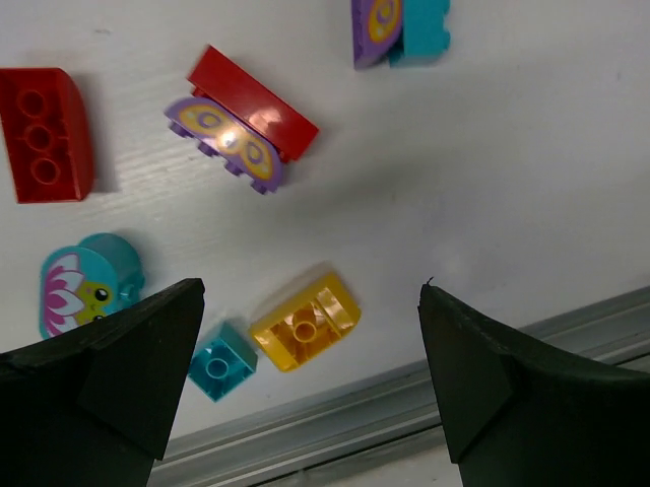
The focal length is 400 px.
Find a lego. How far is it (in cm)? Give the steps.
Location: (46, 131)
Opposite edges: (36, 68), (56, 201)
Apparent size = √((56 − 36)² + (201 − 68)²) = 134 px
True size ≈ 6.2 cm
Distance from the camera = focal length × true size / apparent size = 400 × 6.2 / 134 = 18.5 cm
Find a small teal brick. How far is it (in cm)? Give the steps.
Location: (224, 360)
Opposite edges: (198, 384), (244, 340)
Apparent size = √((244 − 198)² + (384 − 340)²) = 64 px
True size ≈ 3.6 cm
Distance from the camera = focal length × true size / apparent size = 400 × 3.6 / 64 = 22.5 cm
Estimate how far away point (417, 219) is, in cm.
23.8
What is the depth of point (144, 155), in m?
0.218
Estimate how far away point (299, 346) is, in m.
0.234
